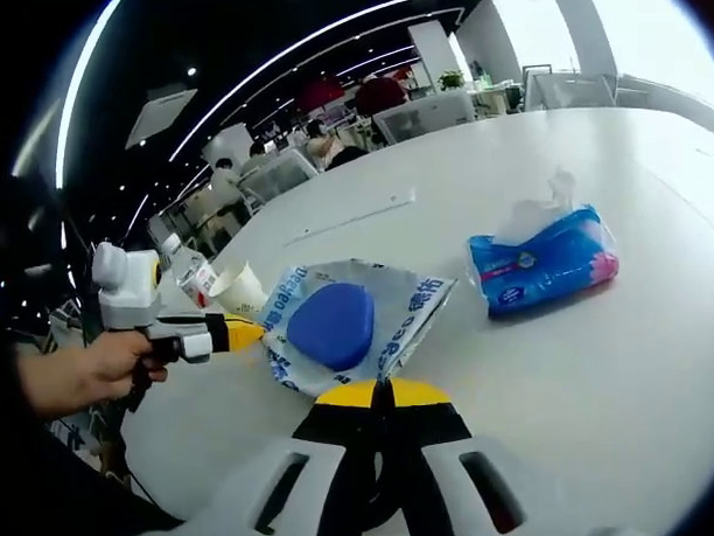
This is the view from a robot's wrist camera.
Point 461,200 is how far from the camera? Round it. About 34 cm.
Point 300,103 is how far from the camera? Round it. About 280 cm.
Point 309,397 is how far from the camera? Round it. About 20 cm.
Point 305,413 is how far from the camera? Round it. About 19 cm.
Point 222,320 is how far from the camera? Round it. About 23 cm.
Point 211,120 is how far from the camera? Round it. About 392 cm.
